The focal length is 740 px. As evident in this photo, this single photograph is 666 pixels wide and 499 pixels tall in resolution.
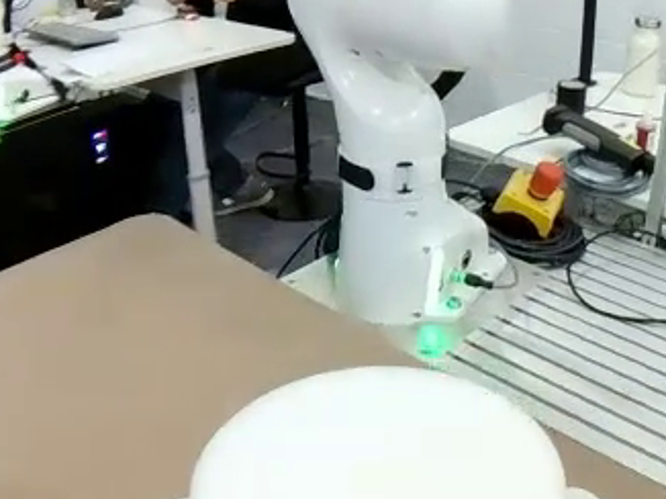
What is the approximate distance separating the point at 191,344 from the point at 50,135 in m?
1.905

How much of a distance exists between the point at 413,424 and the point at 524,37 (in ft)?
9.753

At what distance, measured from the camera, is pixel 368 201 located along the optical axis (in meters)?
0.751

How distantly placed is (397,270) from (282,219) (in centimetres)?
179.2

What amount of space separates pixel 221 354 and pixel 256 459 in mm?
468

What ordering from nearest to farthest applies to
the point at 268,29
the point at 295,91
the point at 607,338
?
the point at 607,338
the point at 268,29
the point at 295,91

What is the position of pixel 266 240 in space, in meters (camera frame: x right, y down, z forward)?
(-0.220, -0.030, 2.436)

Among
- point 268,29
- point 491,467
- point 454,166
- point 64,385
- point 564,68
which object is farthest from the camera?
point 564,68

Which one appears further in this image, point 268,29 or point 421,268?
point 268,29

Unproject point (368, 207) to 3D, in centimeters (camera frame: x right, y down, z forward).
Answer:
(3.6, -4.3, 75.5)

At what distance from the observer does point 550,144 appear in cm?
112.2

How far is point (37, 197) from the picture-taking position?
225.4 centimetres

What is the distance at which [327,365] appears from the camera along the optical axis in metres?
0.543

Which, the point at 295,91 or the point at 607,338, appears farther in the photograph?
the point at 295,91

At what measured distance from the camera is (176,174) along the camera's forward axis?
2.313 meters

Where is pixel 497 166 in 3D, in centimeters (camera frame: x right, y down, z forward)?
(24.4, -12.3, 107.8)

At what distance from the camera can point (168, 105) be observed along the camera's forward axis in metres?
2.201

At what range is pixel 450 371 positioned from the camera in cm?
73.4

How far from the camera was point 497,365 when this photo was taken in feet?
2.443

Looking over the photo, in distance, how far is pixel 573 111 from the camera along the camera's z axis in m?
1.085

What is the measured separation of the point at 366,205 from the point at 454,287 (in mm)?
140

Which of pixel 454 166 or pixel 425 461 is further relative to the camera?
pixel 454 166

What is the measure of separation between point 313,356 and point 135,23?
6.520ft
